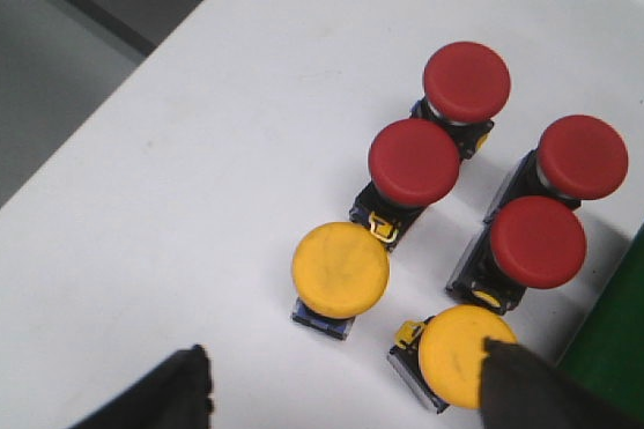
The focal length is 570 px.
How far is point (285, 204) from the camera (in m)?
0.302
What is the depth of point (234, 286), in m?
0.289
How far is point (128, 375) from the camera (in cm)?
27.4
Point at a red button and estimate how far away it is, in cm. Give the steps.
Position in the image: (465, 75)
Opposite edges: (423, 82), (510, 82)
Size in pixels = 510 - 423 = 87 px
Actual size: about 3.8 cm
Distance from the camera = focal length * actual size / size in pixels = 570 * 3.8 / 87 = 24.9 cm
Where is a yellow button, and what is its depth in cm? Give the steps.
Position in the image: (339, 263)
Opposite edges: (293, 270), (389, 270)
Size in pixels = 389 - 293 = 96 px
Actual size: about 3.7 cm
Distance from the camera = focal length * actual size / size in pixels = 570 * 3.7 / 96 = 22.0 cm
